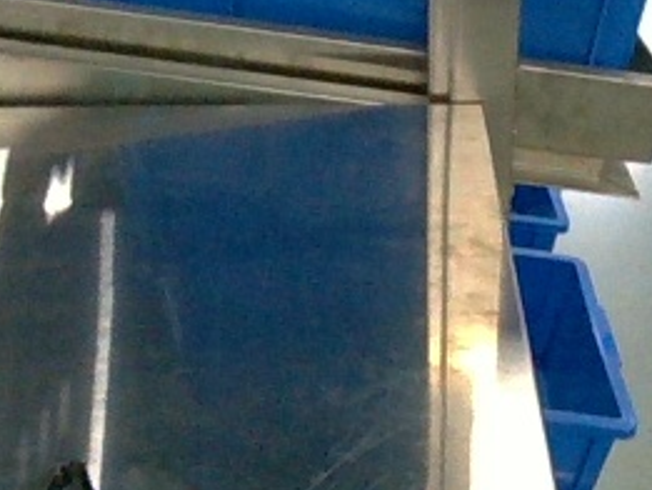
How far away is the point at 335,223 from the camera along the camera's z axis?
0.59 metres

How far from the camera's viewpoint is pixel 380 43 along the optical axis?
2.575 ft

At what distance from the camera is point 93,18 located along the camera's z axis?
77.7cm

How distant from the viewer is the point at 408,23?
0.80m

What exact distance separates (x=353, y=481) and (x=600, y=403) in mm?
779

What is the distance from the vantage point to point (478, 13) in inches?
27.49

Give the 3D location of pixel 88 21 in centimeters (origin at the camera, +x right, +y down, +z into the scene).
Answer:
(-17.9, -17.0, 77.7)

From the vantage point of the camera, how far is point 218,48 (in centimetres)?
78.0

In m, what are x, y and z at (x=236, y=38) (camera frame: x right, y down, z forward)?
(-0.068, -0.158, 0.777)

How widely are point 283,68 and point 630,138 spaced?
0.28 m

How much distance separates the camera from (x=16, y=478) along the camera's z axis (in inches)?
15.97

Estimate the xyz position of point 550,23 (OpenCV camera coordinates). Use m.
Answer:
(0.179, -0.176, 0.787)

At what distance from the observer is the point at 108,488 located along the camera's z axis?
0.40m

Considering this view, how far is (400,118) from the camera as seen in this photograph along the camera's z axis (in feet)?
2.36
